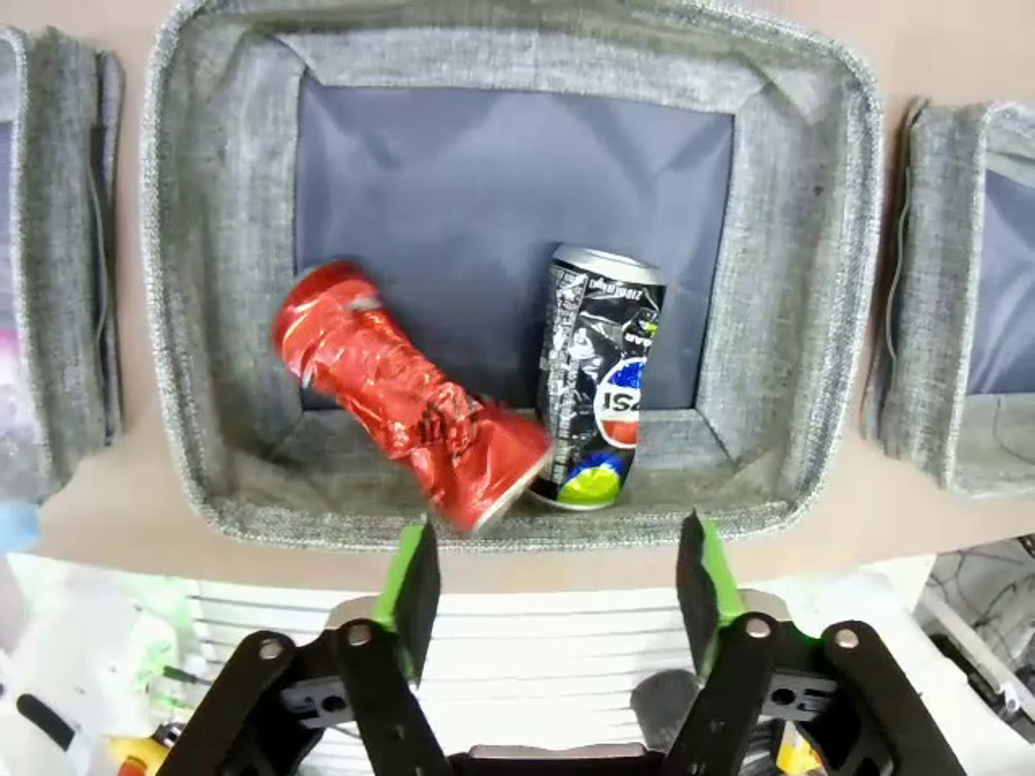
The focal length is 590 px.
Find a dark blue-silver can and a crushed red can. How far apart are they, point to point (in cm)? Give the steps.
Dark blue-silver can: at (597, 380), depth ≈ 24.5 cm
Crushed red can: at (406, 396), depth ≈ 24.0 cm
Difference across the image ≈ 8.0 cm
Depth difference = 24.5 − 24.0 = 0.5 cm
Distance = √(difference across the image² + depth difference²) = √(8.0² + 0.5²) = 8.0 cm
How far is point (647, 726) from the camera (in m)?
0.560
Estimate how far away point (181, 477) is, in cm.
20.7
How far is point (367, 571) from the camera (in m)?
0.328
